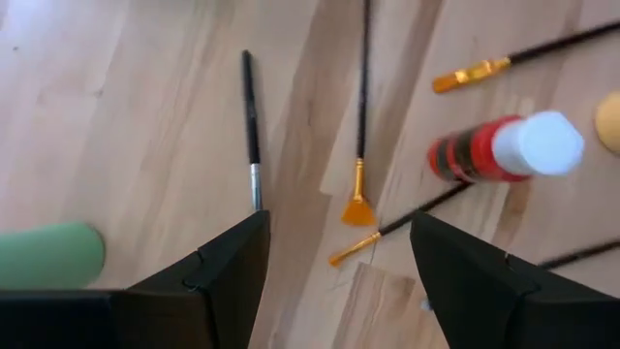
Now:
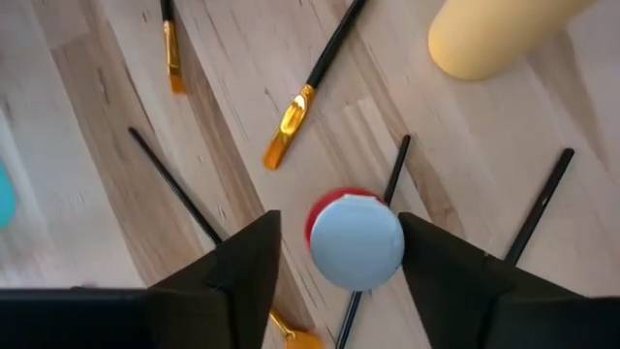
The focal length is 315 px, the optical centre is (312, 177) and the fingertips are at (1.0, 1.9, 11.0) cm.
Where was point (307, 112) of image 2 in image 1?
[484, 79]
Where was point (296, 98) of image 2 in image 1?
[492, 61]
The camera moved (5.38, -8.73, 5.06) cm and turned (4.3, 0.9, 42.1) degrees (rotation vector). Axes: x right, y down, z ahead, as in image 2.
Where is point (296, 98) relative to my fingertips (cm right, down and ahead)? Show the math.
Match in image 1: (492, 61)
Lens distortion: small
Without the rotation = (492, 61) rotated by (-4.3, -0.9, -42.1) degrees = (369, 2)
Shift in y = 2 − 98 = -96 px
Pixels from centre = 2 − 177 = -175 px
Depth = (focal length × move down − pixels from centre × move ahead) / shift = (315 × (-8.73) − (-175) × 5.06) / (-96) = (-2749.95 − (-885.5)) / (-96) = -1864.45 / (-96) = 19.4 cm
Right of the camera = (x − centre x) × depth / focal length = (296 − 312) × 19.4 / 315 = -1.0 cm
Down from the camera = (y − centre y) × depth / focal length = (98 − 177) × 19.4 / 315 = -4.9 cm
From the fingertips = (right, down, depth) − fingertips = (-1.0, -4.9, 19.4) − (1.0, 1.9, 11.0) = (-2.0, -6.8, 8.4) cm
Between the fingers? no
